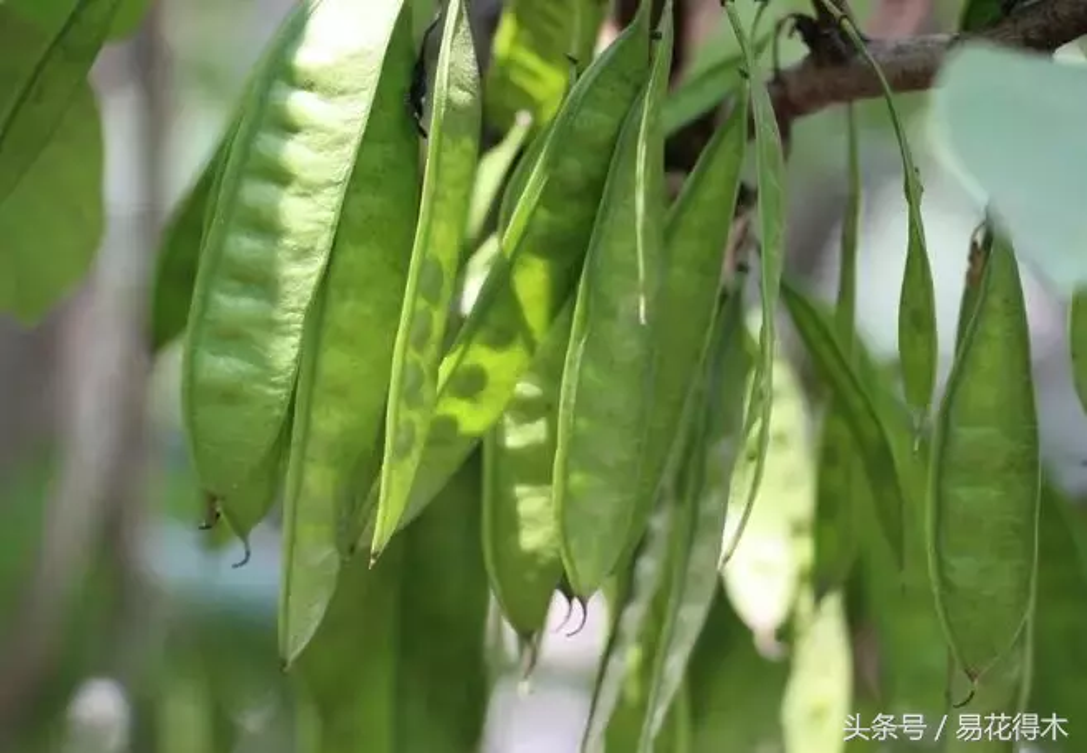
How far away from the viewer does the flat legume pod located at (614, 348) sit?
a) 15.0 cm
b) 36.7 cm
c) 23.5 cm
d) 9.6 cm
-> b)
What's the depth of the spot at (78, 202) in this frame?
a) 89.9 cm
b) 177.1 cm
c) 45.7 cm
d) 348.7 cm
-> c)
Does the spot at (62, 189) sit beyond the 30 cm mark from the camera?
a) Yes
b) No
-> a)
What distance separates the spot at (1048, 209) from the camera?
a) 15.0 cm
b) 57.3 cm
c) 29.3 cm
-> c)
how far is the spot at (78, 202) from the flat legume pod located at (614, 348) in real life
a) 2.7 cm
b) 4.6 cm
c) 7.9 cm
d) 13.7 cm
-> d)
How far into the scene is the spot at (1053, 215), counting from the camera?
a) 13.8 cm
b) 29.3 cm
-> b)
